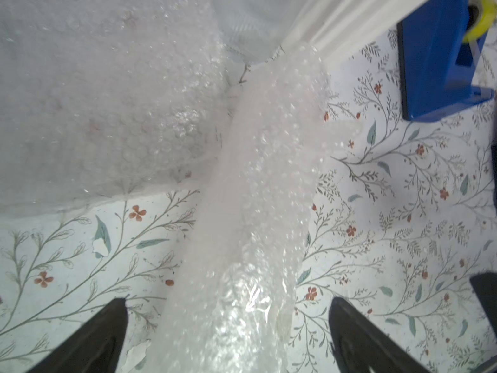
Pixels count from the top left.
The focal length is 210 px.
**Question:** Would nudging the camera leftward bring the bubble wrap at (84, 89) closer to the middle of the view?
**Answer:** Yes.

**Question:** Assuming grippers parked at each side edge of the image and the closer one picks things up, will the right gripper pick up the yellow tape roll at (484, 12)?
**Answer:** Yes.

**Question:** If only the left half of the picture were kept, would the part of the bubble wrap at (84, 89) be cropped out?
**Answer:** No.

